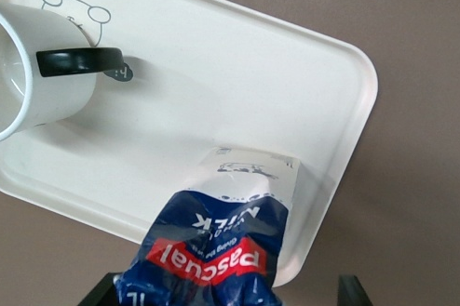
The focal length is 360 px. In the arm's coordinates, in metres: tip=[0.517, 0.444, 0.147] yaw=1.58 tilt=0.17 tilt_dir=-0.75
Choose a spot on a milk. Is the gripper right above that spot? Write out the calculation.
Milk: at (216, 282)
Going straight down, the gripper lands at: (235, 284)
Gap right in the image ≈ -0.004 m
Gap up in the image ≈ 0.014 m
Image right, in the arm's axes = (cos(yaw), sin(yaw)) = (cos(1.58), sin(1.58)) = (-0.009, 1.000)
Image up, in the arm's axes = (-sin(yaw), cos(yaw)) = (-1.000, -0.009)
Move = gap right × image right + gap up × image up = -0.004 × (-0.009, 1.000) + 0.014 × (-1.000, -0.009) = (-0.014, -0.004) m
New position = tip + move = (0.517, 0.444) + (-0.014, -0.004) = (0.503, 0.440) m
Length of the move = √((-0.014)² + (-0.004)²) = 0.015 m
Lined up (within 0.02 m)? 0.015 < 0.02, so yes
